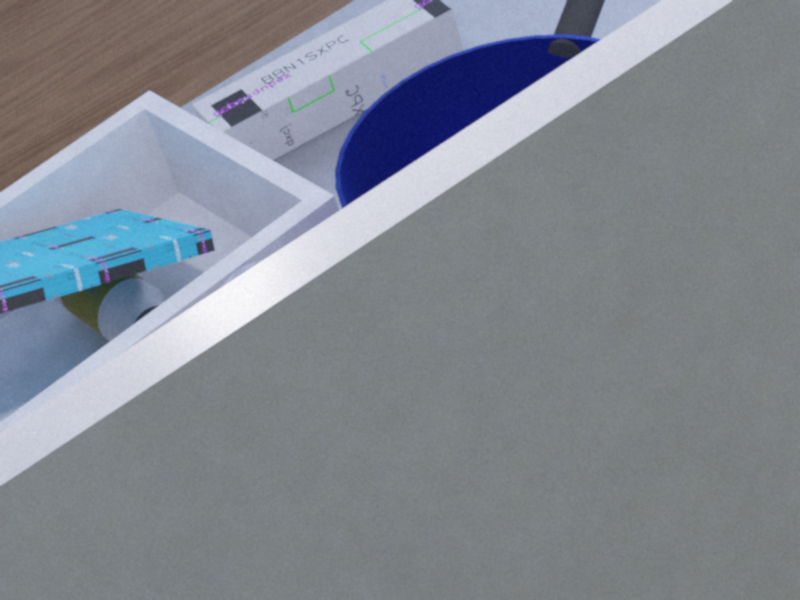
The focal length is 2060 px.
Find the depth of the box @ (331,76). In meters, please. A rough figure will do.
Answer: Relative to the camera, the box @ (331,76) sits at a depth of 1.4 m.
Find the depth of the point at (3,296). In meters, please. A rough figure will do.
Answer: Relative to the camera, the point at (3,296) sits at a depth of 1.2 m.
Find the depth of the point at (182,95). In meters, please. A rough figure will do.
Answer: Relative to the camera, the point at (182,95) sits at a depth of 3.0 m.
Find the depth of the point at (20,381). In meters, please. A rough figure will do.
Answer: Relative to the camera, the point at (20,381) sits at a depth of 1.3 m.
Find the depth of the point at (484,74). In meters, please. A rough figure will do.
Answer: Relative to the camera, the point at (484,74) sits at a depth of 1.2 m.
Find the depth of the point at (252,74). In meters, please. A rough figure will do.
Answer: Relative to the camera, the point at (252,74) sits at a depth of 1.4 m.
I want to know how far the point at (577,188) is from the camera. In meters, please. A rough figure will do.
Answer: In this image, the depth of the point at (577,188) is roughly 0.7 m.
